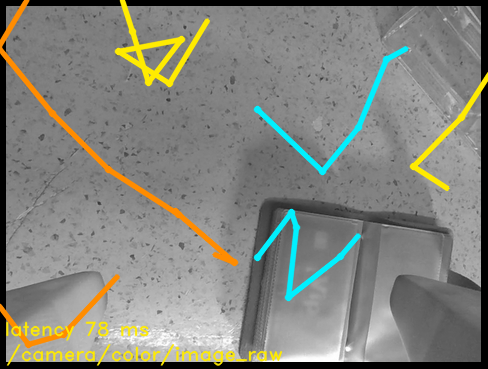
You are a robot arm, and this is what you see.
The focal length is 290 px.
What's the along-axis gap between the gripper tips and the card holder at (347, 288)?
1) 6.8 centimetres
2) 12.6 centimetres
1) 6.8 centimetres
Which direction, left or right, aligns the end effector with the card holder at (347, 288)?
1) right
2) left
1) right
